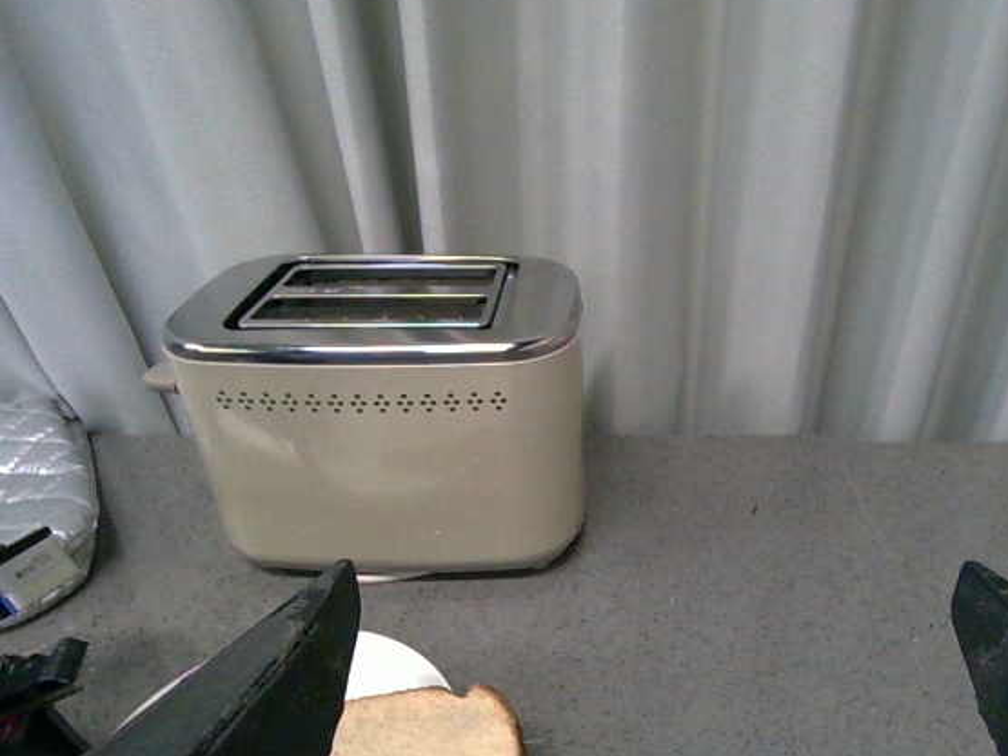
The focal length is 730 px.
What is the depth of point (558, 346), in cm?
41.6
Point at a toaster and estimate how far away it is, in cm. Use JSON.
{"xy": [382, 400], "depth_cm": 41.2}
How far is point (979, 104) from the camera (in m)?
0.506
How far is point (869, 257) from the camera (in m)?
0.609
